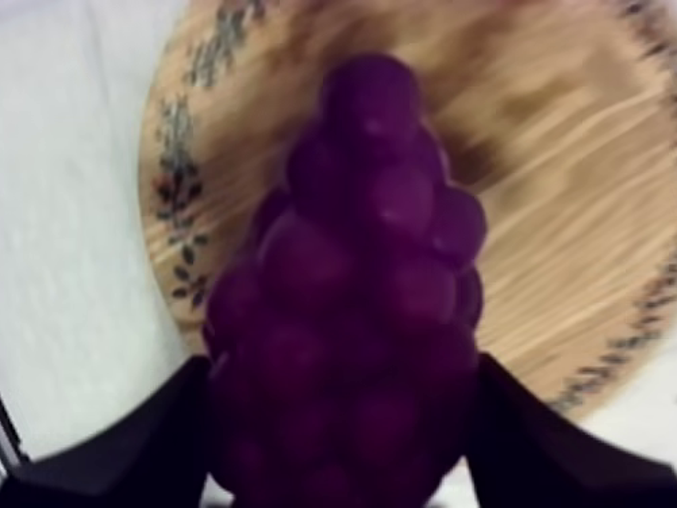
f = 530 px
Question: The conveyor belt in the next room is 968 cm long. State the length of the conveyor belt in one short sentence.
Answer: The conveyor belt is 968 cm long.

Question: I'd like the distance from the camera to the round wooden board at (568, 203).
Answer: approx. 24 centimeters

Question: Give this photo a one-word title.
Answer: Grapes

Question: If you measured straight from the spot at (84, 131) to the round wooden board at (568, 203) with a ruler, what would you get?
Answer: approx. 24 centimeters

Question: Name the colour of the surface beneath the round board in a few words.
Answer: White or pale grey

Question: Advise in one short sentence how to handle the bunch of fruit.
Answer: Grip the bunch gently so that none of it gets squashed or pulled off.

